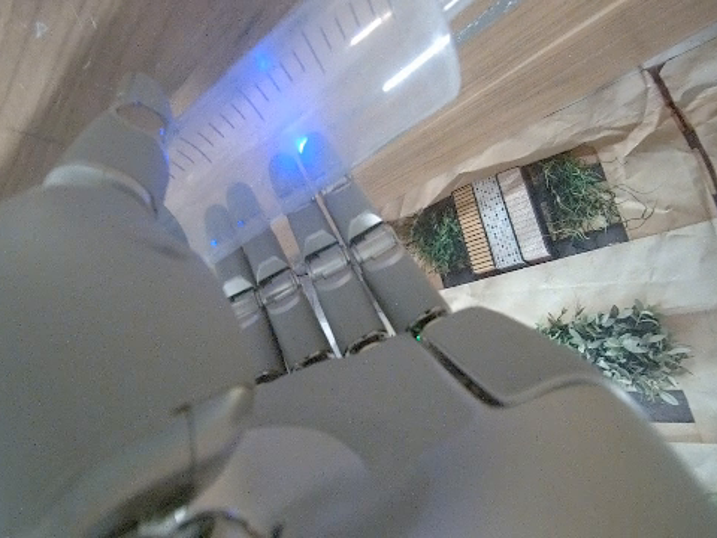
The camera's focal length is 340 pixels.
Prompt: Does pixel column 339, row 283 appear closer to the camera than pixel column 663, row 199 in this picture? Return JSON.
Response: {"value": true}

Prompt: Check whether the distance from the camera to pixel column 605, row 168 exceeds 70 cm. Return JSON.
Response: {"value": false}

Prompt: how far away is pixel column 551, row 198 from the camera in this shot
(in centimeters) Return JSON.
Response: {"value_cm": 47.0}

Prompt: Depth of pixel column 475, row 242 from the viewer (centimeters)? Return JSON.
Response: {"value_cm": 50.2}

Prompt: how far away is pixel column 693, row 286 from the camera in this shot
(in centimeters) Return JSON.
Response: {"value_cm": 41.0}

